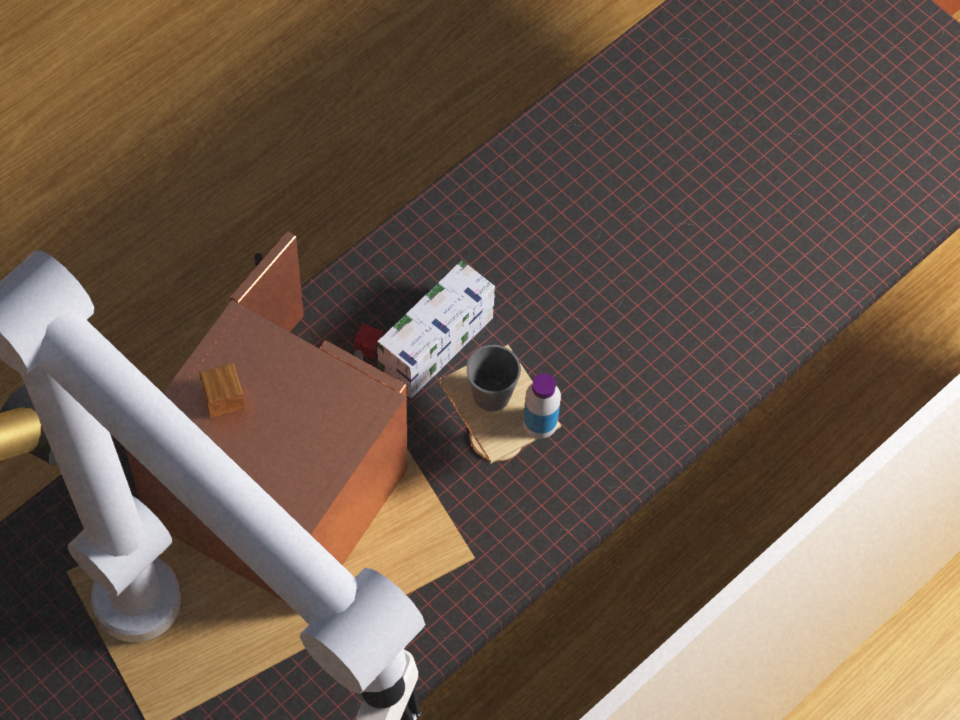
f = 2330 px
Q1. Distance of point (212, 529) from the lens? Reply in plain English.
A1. The estimated depth of point (212, 529) from the camera is 7.7 ft.

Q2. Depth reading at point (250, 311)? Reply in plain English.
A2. Seen from the camera, point (250, 311) lies at a depth of 9.8 ft.

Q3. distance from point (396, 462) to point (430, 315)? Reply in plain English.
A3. The distance of point (396, 462) from point (430, 315) is about 0.7 ft.

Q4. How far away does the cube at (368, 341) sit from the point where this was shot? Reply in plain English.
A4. The distance between the lens and the cube at (368, 341) is 10.5 ft.

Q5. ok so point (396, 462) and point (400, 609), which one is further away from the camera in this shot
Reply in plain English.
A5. Of point (396, 462) and point (400, 609), the one with the larger depth is point (396, 462).

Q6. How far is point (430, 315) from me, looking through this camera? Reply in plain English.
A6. The depth of point (430, 315) is 10.3 ft.

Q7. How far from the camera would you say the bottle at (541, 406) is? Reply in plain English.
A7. The distance from the camera to the bottle at (541, 406) comes out to 9.8 ft.

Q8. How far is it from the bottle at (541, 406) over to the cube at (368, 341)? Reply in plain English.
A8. A straight line from the bottle at (541, 406) to the cube at (368, 341) would be 1.1 ft long.

